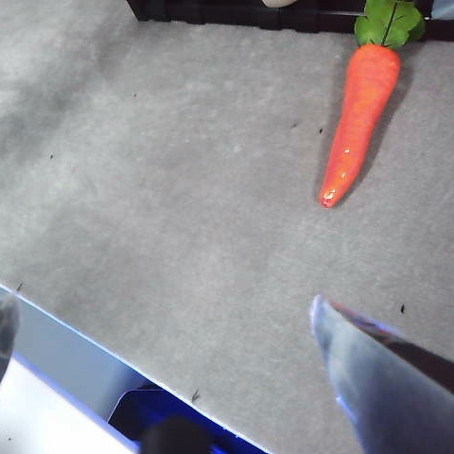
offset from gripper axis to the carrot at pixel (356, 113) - 5.9 inches to the right and 1.3 inches up.
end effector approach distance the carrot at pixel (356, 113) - 9.2 inches.
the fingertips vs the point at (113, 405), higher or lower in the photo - Higher.
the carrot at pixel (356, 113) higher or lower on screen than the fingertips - Higher.
